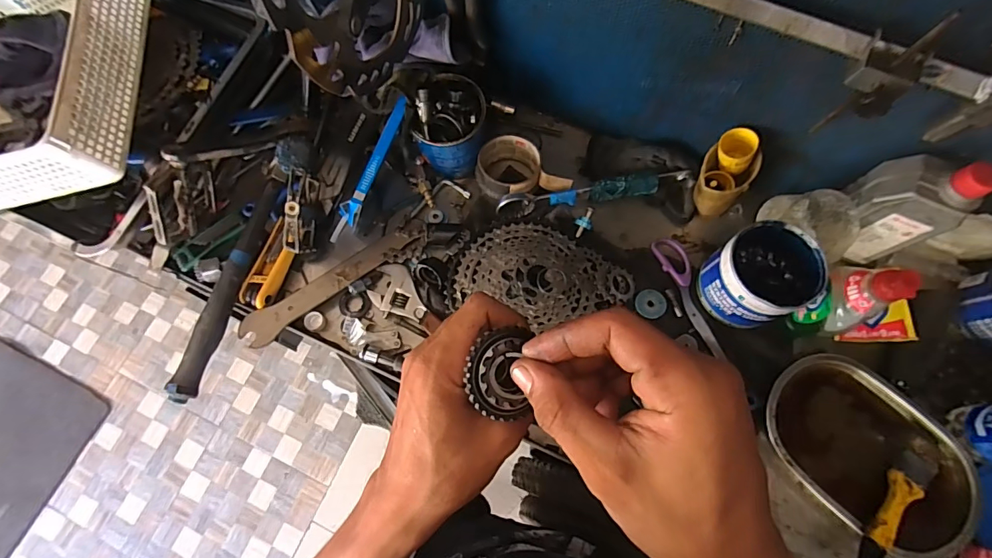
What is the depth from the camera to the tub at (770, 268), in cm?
53.2
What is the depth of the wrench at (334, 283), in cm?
58.2
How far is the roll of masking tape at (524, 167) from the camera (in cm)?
61.5
